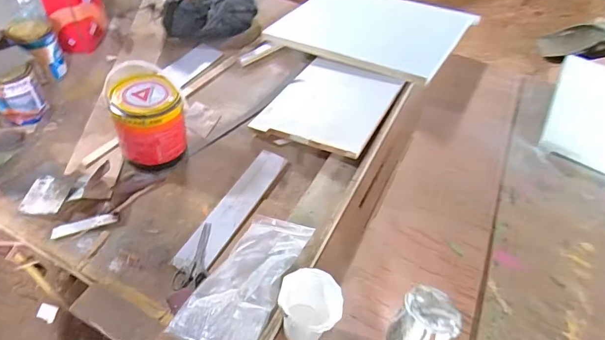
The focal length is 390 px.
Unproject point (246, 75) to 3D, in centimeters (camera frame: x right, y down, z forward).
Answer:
(-16.7, -27.8, 114.7)

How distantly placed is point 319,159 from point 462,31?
27.63 inches

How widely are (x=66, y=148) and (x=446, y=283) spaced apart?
2.875 feet

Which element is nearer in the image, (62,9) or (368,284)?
(368,284)

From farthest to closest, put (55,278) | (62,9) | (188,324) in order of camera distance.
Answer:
1. (55,278)
2. (62,9)
3. (188,324)

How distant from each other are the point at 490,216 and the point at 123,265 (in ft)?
2.501

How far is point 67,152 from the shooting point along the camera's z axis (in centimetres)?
88.6

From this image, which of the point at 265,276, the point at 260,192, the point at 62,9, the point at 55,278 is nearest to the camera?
the point at 265,276

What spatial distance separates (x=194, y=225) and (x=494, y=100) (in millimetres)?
906

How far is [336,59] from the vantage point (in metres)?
1.184

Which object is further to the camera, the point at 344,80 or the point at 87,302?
the point at 344,80

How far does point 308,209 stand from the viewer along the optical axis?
2.654 ft

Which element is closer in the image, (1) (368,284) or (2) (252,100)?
(1) (368,284)

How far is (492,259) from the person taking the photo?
0.796m

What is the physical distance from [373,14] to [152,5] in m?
0.767

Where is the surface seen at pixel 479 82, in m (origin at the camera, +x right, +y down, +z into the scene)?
(0.524, -0.261, 1.210)

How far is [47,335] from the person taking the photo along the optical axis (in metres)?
1.333

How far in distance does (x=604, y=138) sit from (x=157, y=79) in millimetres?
1345

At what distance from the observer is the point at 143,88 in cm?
81.2

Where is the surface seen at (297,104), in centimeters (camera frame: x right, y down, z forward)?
(-1.4, -16.7, 100.8)

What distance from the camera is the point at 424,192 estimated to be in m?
0.904

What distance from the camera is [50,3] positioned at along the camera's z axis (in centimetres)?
102.7

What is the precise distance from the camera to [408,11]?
1.405m
